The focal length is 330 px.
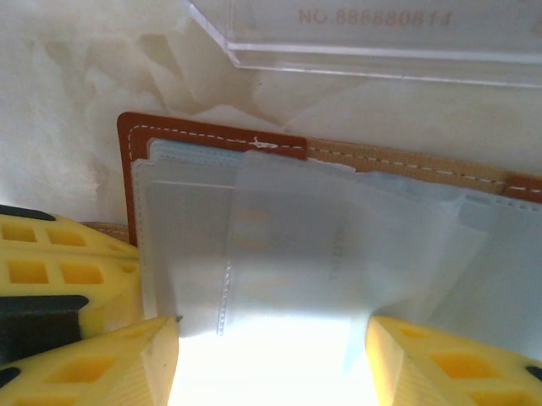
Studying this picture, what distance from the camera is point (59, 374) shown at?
6.6 centimetres

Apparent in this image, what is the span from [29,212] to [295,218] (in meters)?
0.082

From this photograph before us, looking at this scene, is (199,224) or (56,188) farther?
(56,188)

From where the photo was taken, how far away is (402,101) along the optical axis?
7.5cm

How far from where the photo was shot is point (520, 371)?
6.1cm

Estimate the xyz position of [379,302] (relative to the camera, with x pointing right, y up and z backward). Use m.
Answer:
(0.027, -0.024, -0.084)

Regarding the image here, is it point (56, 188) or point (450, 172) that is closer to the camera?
point (450, 172)

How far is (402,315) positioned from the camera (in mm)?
84

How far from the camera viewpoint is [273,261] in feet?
0.281

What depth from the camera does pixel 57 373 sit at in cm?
6.5

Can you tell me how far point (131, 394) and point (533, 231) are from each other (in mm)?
92

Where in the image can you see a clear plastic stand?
(380, 38)

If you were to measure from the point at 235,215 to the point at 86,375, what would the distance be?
0.157ft

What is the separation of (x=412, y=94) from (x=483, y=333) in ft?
0.200

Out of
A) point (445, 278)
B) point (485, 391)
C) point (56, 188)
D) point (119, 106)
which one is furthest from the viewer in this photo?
point (56, 188)

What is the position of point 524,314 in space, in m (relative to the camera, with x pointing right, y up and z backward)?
(0.060, -0.026, -0.078)

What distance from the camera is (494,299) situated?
0.079 metres

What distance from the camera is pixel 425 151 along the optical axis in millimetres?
77
